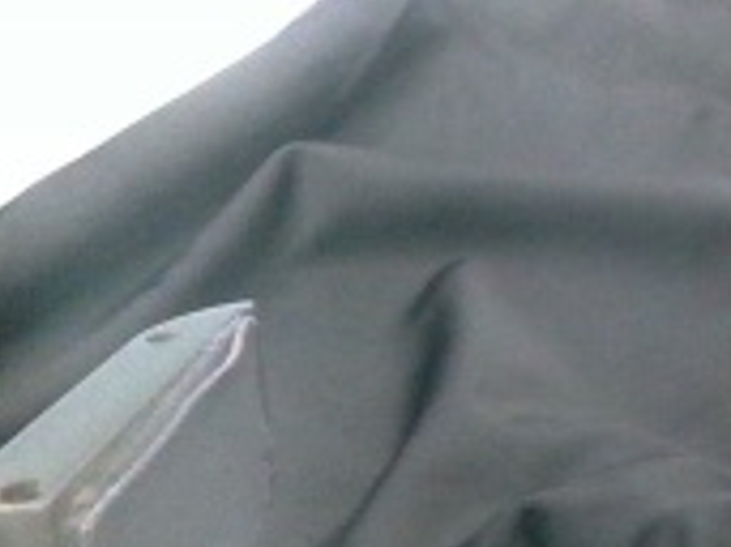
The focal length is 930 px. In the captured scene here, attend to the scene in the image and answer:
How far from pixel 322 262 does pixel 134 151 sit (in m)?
0.055

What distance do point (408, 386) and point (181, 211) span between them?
73mm

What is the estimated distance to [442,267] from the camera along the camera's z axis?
0.207m

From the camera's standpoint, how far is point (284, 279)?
21.4 centimetres

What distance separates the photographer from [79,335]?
0.695 feet

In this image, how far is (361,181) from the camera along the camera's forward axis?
229 mm

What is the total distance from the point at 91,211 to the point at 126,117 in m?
0.054

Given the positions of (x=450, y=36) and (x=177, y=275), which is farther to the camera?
(x=450, y=36)

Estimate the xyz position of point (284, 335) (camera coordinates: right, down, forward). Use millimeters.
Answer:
(-16, 13, 203)

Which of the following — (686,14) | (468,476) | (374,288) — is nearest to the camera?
(468,476)

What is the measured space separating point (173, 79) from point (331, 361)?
118mm

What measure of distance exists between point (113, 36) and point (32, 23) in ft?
0.099

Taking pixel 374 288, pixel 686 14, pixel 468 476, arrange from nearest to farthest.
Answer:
1. pixel 468 476
2. pixel 374 288
3. pixel 686 14

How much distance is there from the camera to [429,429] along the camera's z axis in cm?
17.7

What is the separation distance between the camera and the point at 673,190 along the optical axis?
20.8 cm

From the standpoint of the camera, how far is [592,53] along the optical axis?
0.249m

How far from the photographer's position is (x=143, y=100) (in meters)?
0.273

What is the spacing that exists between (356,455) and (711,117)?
122 mm

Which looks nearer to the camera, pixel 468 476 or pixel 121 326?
pixel 468 476

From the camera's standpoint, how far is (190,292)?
214 millimetres

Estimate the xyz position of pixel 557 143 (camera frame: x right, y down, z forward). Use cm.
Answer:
(4.8, -3.2, 22.7)

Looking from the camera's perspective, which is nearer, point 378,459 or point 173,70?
point 378,459

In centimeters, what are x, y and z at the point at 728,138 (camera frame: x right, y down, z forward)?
(8.8, -3.3, 21.6)
